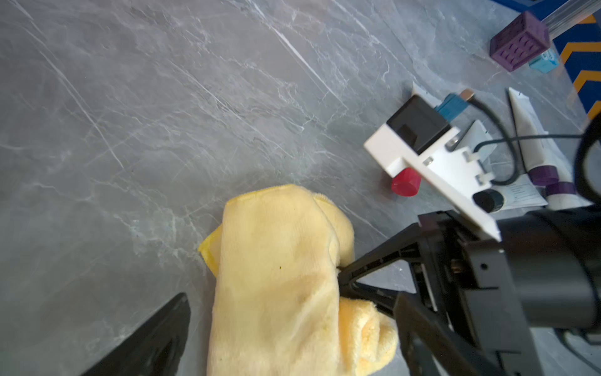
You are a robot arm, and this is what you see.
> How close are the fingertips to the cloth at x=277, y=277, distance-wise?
Around 55 mm, I'd say.
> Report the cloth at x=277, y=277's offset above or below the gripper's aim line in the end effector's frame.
Move 33 mm down.
